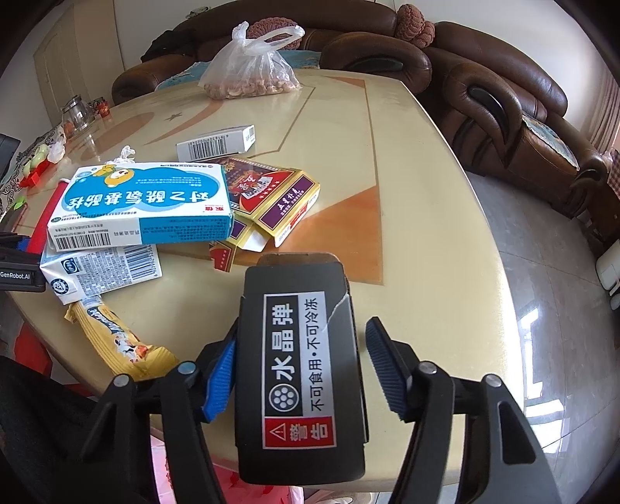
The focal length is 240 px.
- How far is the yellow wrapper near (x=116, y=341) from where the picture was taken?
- 88 mm.
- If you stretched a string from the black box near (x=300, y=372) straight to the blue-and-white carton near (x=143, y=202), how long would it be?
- 112 mm.
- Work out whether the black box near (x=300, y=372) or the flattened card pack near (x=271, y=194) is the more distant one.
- The flattened card pack.
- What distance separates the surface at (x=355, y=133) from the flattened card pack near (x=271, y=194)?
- 172 mm.
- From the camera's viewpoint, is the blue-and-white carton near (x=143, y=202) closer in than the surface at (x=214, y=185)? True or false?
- True.
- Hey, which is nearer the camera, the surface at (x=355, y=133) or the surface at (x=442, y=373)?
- The surface at (x=442, y=373).
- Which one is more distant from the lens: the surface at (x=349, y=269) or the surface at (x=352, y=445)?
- The surface at (x=349, y=269).
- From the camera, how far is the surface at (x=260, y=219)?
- 142 mm.
